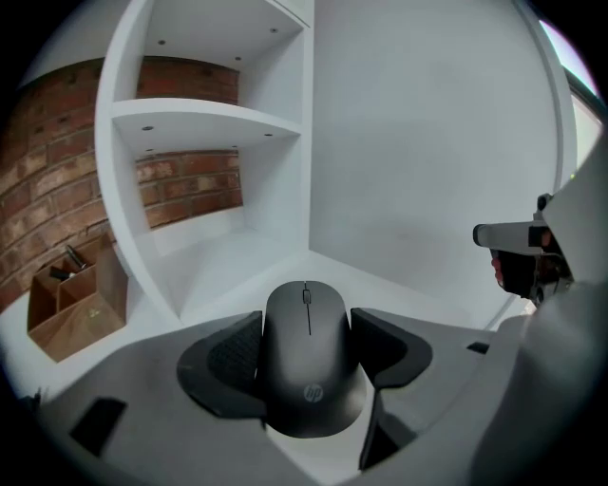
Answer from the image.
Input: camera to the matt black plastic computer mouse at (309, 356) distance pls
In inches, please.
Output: approximately 2.5 in
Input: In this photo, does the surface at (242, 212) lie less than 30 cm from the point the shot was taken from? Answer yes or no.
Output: no
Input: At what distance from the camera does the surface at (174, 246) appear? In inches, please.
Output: approximately 11.4 in
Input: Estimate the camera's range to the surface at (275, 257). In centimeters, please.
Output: approximately 29.1 cm
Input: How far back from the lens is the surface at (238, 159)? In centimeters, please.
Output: approximately 35.2 cm
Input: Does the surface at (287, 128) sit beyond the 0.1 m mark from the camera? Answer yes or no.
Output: yes
